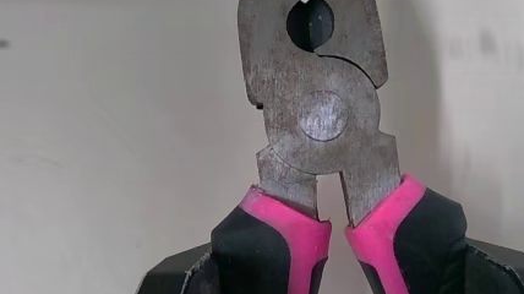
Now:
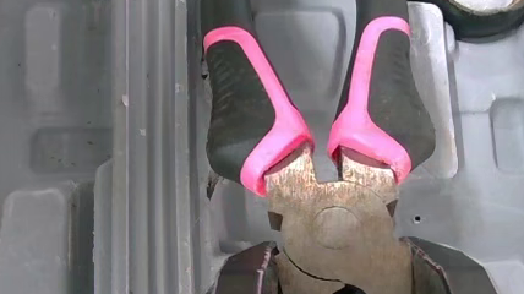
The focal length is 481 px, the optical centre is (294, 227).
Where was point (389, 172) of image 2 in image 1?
moved
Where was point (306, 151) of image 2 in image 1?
moved
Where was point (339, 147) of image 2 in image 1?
moved
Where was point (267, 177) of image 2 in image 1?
moved
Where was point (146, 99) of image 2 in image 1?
out of view
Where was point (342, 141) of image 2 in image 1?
moved
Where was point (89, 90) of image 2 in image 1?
out of view
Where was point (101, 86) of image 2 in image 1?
out of view
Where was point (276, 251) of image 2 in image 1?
on the gripper
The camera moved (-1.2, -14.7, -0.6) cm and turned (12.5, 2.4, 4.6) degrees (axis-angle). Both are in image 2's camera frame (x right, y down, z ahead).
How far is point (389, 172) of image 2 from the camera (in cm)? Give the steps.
Match in image 1: it moved, so can't triangulate
Depth ≈ 9.3 cm
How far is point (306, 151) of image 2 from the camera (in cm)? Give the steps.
Match in image 1: it moved, so can't triangulate
Depth ≈ 9.5 cm
